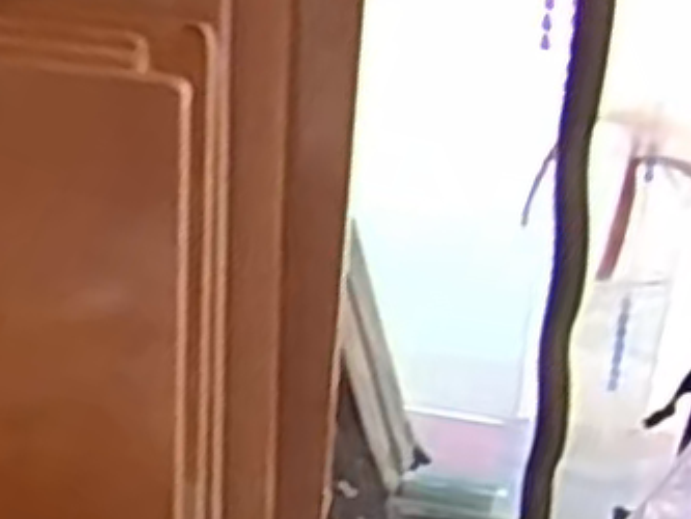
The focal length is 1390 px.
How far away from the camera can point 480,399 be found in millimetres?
1403

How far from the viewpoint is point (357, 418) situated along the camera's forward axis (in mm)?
1042

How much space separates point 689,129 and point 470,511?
0.42 m

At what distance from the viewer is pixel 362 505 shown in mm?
1074

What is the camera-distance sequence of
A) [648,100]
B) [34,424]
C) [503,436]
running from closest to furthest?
[648,100]
[34,424]
[503,436]

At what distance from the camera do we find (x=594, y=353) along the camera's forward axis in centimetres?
98.9

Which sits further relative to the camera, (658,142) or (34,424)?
(34,424)

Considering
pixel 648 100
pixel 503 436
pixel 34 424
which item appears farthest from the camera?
pixel 503 436

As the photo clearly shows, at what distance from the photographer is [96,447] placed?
103.5cm

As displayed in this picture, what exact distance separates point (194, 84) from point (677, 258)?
416 mm

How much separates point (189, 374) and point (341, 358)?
283 millimetres

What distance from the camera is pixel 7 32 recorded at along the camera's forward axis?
689 mm

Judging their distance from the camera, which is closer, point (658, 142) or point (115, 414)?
point (658, 142)

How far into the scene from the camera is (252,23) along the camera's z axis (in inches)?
29.91

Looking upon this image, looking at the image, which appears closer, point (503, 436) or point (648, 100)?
point (648, 100)

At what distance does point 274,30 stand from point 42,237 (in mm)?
234

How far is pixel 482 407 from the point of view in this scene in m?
1.41

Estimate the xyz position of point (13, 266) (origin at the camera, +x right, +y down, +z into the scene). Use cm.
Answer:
(-21.1, 0.5, 91.4)

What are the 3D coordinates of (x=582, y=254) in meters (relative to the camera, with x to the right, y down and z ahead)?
(0.160, -0.004, 0.933)

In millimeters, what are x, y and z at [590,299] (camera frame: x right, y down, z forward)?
(170, 28, 959)

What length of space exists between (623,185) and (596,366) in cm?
15.8

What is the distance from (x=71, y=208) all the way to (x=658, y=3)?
0.39 metres

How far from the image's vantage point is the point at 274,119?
2.573ft
